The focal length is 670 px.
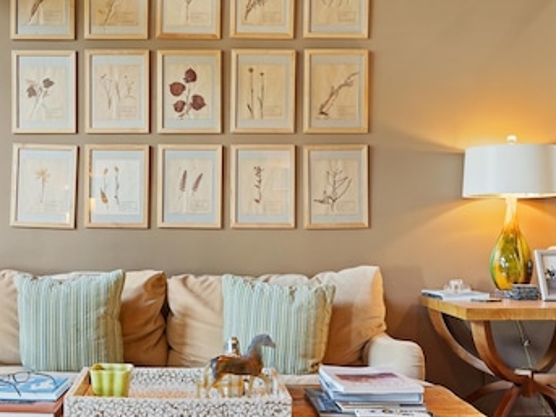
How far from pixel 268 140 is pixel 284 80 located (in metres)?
0.31

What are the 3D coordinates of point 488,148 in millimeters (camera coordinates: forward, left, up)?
(3300, -971, 276)

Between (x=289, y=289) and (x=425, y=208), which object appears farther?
(x=425, y=208)

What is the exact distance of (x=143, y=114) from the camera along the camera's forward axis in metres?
3.37

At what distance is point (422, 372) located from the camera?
8.92 feet

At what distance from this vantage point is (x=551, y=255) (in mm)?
3406

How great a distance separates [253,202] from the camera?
135 inches

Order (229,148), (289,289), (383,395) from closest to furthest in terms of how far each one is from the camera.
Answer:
(383,395) < (289,289) < (229,148)

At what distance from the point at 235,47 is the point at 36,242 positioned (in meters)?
1.43

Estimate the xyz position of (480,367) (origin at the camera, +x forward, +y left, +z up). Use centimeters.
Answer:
(331, -95, -76)

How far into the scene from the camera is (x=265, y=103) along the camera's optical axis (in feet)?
11.3

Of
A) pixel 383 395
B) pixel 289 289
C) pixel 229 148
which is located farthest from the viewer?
pixel 229 148

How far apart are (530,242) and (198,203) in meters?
1.72

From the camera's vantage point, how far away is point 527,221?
363 centimetres

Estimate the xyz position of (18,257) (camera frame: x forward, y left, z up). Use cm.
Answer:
(329, 133, -25)

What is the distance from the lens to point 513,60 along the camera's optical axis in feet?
11.9

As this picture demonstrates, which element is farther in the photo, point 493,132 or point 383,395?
point 493,132

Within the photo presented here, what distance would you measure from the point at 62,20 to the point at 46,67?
0.25 meters

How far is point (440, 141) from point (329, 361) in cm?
129

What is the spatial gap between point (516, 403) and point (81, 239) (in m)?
2.38

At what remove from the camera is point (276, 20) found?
3.48m

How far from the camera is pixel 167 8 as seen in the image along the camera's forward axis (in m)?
3.40

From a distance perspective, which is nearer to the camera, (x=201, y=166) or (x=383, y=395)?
(x=383, y=395)
